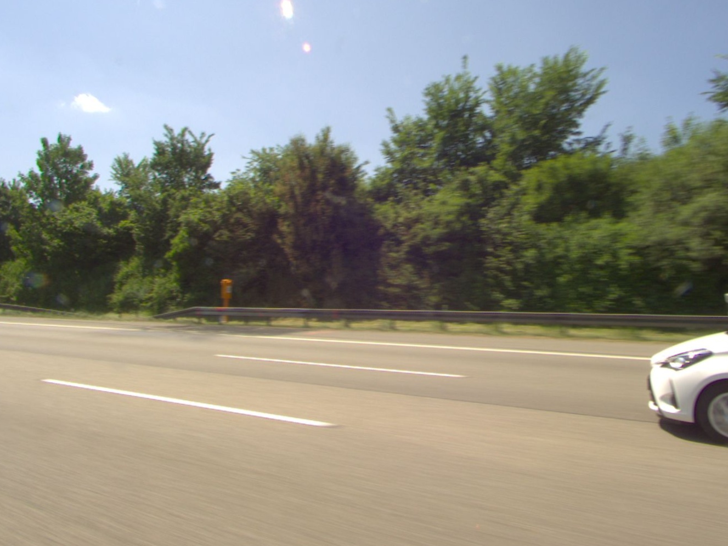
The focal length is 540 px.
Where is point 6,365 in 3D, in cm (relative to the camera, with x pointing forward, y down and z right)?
(1096, 177, -706)

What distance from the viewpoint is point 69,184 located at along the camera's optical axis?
4855cm

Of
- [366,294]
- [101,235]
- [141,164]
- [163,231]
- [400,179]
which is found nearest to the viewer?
[366,294]

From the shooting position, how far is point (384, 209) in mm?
29207

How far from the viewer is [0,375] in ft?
32.1

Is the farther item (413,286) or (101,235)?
(101,235)

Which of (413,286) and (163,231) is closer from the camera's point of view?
(413,286)

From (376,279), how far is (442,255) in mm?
3667

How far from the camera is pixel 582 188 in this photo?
22.8m

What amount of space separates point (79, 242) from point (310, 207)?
21.9 m

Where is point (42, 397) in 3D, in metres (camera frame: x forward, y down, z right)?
(7.75, 1.68, -4.51)

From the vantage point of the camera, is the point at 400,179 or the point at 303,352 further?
the point at 400,179

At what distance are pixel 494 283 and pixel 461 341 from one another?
9.07 metres

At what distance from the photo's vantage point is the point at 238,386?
8.45m

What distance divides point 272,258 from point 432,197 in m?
10.1

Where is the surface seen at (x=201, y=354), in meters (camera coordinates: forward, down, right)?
(12.69, 1.82, -3.78)

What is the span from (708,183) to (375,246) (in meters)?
15.1

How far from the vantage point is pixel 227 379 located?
9.08 metres

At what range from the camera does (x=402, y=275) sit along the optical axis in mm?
26262

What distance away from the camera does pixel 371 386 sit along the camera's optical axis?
26.8 feet

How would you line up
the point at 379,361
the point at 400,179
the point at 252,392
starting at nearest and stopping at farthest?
the point at 252,392
the point at 379,361
the point at 400,179

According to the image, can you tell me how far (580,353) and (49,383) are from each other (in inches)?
417

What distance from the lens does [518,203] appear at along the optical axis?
2449cm
